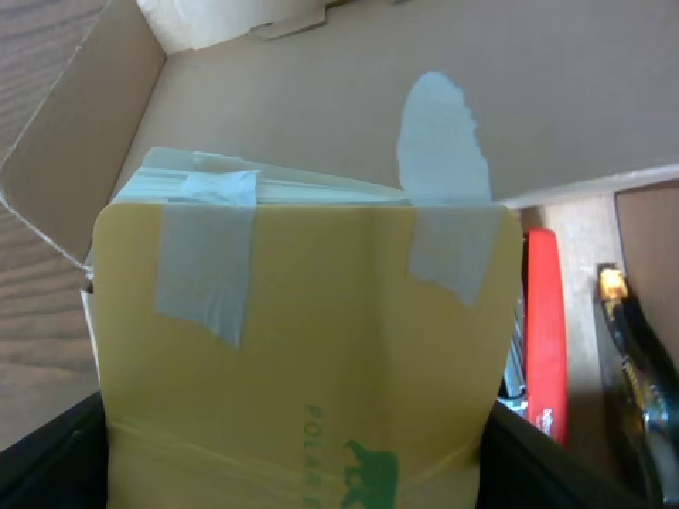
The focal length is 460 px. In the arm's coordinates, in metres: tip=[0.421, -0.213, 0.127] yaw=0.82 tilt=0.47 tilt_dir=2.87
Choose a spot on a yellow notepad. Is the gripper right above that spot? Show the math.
Yellow notepad: at (327, 416)
Going straight down, the gripper lands at: (282, 418)
Gap right in the image ≈ 0.012 m
Gap up in the image ≈ 0.009 m
Image right, in the arm's axes = (cos(yaw), sin(yaw)) = (cos(0.82), sin(0.82)) = (0.682, 0.731)
Image up, in the arm's axes = (-sin(yaw), cos(yaw)) = (-0.731, 0.682)
Move = gap right · image right + gap up · image up = 0.012 · (0.682, 0.731) + 0.009 · (-0.731, 0.682) = (0.002, 0.015) m
Target = tip + move = (0.421, -0.213) + (0.002, 0.015) = (0.423, -0.198) m
Length of the move = √(0.002² + 0.015²) = 0.015 m
Lined up (within 0.02 m)? 0.015 < 0.02, so yes
